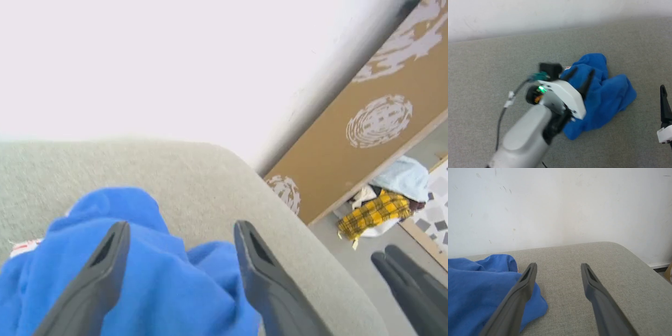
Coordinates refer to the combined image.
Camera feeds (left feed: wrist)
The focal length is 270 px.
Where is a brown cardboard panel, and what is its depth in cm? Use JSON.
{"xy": [395, 110], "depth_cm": 72.8}
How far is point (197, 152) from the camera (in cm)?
50.6
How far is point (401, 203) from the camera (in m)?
1.186
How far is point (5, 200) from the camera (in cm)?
24.5
